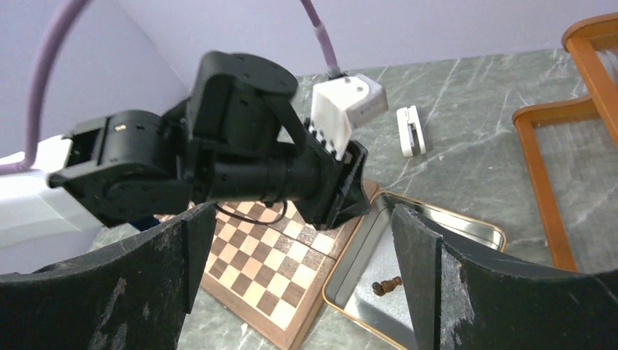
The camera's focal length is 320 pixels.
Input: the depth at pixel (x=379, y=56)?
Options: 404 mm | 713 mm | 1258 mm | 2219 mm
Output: 713 mm
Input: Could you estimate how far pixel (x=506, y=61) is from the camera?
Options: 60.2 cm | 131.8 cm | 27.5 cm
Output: 60.2 cm
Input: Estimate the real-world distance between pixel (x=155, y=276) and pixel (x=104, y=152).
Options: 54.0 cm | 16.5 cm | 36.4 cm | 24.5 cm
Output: 16.5 cm
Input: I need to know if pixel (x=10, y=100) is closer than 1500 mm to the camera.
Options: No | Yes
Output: Yes
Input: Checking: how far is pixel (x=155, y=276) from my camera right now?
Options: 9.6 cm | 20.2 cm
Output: 9.6 cm
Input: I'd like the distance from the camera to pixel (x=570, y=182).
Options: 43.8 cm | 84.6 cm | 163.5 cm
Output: 43.8 cm
